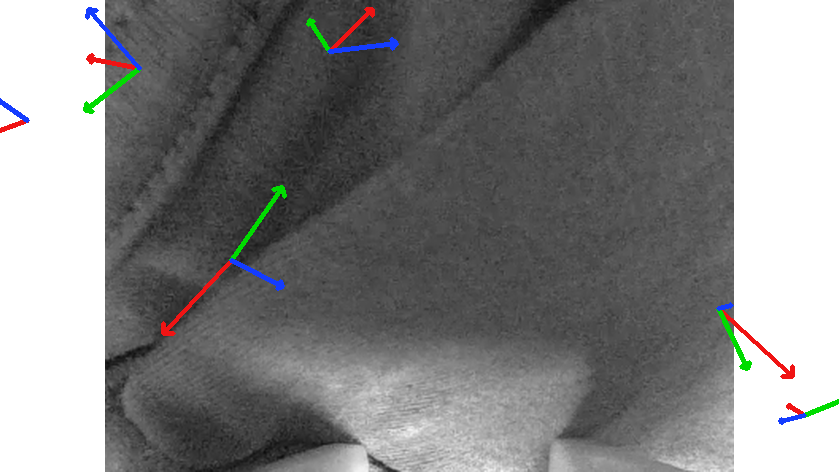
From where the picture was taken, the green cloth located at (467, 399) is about 3.3 in away.
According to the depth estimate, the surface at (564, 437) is 3.5 in from the camera.
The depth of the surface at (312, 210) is 2.7 in.
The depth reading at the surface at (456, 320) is 3.0 in.
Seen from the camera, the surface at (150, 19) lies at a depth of 2.2 in.
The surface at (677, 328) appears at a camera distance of 3.0 in.
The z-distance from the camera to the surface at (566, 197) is 2.6 in.
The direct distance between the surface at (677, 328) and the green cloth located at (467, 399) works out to 1.1 in.
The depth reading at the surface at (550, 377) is 3.2 in.
